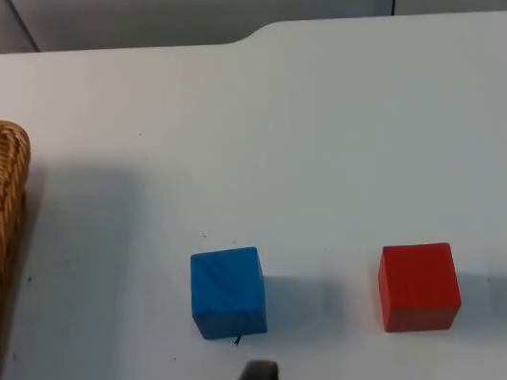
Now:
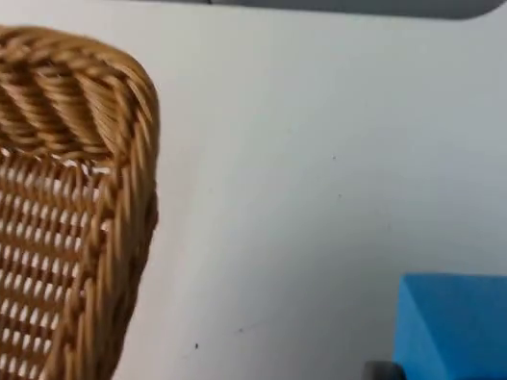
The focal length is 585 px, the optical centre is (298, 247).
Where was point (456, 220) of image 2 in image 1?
[229, 163]
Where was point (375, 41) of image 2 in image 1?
[161, 58]
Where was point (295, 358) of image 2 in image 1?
[111, 273]
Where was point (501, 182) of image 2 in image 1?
[258, 134]
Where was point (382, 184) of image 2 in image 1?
[173, 146]
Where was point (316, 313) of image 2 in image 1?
[126, 239]
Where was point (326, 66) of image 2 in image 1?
[126, 76]
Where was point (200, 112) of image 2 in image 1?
[27, 116]
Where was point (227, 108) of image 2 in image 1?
[49, 111]
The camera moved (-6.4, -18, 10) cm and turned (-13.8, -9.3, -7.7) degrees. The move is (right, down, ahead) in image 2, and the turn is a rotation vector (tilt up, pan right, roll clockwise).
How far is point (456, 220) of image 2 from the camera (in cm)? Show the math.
Match in image 1: (229, 163)
Lens distortion: small
With the camera's turn undone = (229, 163) rotated by (13.8, 9.3, 7.7) degrees = (346, 9)
Parallax in y = 9 - 220 = -211 px
Pixels from centre = 9 - 247 = -238 px
Depth = (focal length × move down - pixels from centre × move ahead) / parallax = (585 × (-18) - (-238) × 10) / (-211) = (-10530 - (-2380)) / (-211) = -8150 / (-211) = 38.6 cm
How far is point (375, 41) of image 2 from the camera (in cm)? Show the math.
Match in image 1: (161, 58)
Lens distortion: small
With the camera's turn undone = (161, 58) rotated by (13.8, 9.3, 7.7) degrees = (287, -120)
Parallax in y = -120 - 41 = -161 px
Pixels from centre = -120 - 247 = -367 px
Depth = (focal length × move down - pixels from centre × move ahead) / parallax = (585 × (-18) - (-367) × 10) / (-161) = (-10530 - (-3670)) / (-161) = -6860 / (-161) = 42.6 cm
